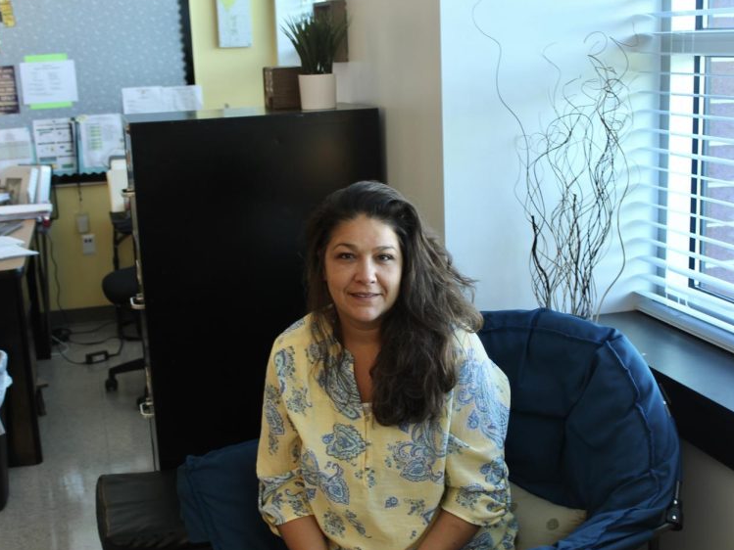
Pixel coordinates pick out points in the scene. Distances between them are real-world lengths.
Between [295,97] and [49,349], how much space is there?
113 inches

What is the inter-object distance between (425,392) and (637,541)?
19.0 inches

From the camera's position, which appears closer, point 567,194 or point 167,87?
point 567,194

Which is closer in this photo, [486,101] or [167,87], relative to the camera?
[486,101]

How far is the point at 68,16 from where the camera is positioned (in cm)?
548

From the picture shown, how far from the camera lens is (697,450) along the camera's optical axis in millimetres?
2143

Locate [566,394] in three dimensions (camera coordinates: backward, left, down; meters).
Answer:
(-2.15, -0.44, 0.26)

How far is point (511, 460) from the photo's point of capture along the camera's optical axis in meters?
2.21

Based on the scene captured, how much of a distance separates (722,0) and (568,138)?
48 cm

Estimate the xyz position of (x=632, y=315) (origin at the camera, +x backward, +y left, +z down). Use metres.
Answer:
(-2.63, -0.72, 0.11)

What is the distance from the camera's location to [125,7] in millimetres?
5560

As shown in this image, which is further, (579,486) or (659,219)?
(659,219)

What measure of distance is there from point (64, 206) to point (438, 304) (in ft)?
13.7

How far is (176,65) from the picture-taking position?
571cm

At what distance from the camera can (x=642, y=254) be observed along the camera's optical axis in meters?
2.62

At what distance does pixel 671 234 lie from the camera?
256 cm

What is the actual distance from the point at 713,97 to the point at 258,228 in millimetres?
1234

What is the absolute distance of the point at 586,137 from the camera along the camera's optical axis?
97.7 inches

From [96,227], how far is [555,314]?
410cm

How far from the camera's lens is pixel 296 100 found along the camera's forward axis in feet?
10.3

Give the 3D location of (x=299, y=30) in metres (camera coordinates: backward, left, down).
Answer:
(-3.07, 0.21, -0.77)

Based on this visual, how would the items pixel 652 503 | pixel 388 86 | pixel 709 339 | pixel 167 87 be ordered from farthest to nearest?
1. pixel 167 87
2. pixel 388 86
3. pixel 709 339
4. pixel 652 503

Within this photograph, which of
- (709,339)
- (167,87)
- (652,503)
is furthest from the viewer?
(167,87)
